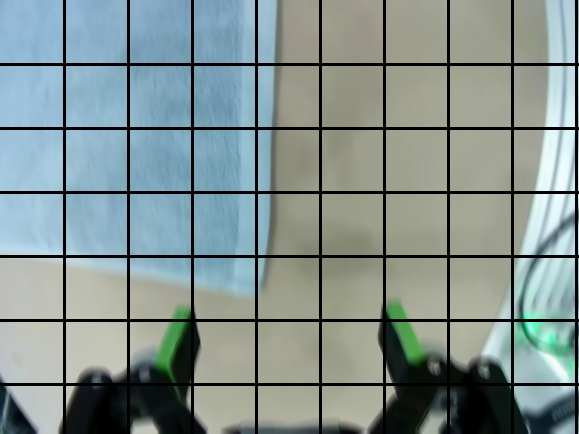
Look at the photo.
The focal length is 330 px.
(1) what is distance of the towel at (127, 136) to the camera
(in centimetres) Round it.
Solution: Around 18 centimeters.
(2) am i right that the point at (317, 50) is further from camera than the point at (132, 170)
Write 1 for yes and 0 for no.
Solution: 0
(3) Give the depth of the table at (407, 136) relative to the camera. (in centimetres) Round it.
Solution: Around 16 centimeters.
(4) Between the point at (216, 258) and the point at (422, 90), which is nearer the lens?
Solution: The point at (422, 90).
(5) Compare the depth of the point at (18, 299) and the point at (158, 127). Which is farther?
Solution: The point at (18, 299).
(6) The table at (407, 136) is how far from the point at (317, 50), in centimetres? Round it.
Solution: Around 7 centimeters.
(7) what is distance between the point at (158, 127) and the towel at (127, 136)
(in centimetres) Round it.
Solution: Around 2 centimeters.
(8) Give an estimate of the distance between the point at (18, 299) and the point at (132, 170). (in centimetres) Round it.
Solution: Around 21 centimeters.
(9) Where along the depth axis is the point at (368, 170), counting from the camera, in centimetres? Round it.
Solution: Around 17 centimeters.
